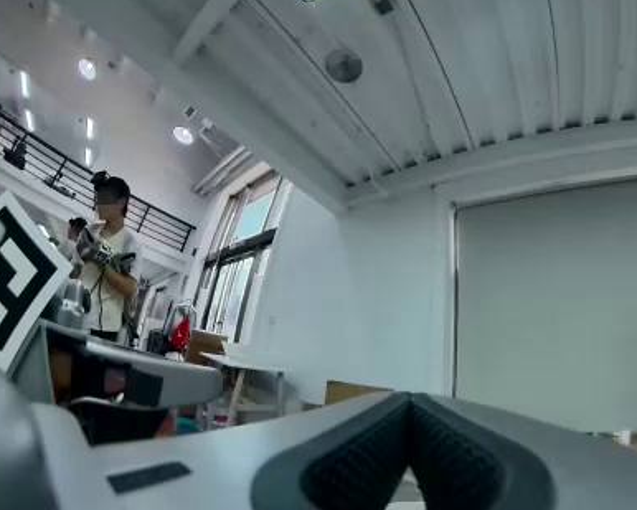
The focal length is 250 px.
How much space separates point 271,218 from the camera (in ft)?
15.34

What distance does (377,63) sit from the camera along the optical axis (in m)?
1.40

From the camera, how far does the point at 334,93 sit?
1705mm

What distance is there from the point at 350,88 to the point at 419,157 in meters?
0.83

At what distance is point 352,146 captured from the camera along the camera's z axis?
2138 mm

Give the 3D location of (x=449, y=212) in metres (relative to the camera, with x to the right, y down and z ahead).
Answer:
(1.064, -0.379, 1.872)

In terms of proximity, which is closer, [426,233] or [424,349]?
[424,349]

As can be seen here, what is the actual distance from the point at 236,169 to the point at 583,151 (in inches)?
267.27

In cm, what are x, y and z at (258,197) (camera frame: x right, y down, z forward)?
(-135.8, -126.8, 577.9)

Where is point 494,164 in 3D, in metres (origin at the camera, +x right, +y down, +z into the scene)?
(1.293, -0.745, 1.553)

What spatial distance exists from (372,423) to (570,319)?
1.78 metres

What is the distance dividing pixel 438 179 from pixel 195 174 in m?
7.23

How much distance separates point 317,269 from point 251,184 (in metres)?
4.58

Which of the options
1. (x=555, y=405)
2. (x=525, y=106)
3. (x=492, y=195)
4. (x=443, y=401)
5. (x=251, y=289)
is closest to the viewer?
(x=443, y=401)

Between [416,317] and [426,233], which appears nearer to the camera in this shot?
[416,317]

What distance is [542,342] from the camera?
3.542 ft

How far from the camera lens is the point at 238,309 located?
4.41m

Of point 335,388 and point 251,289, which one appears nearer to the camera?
point 335,388

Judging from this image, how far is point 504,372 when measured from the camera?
1.20 metres

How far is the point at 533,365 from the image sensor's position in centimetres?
107.0

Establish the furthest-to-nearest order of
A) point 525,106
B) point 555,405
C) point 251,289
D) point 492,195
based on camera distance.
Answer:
point 251,289, point 492,195, point 525,106, point 555,405

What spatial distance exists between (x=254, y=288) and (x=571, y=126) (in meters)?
4.47

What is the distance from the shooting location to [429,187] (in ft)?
6.67
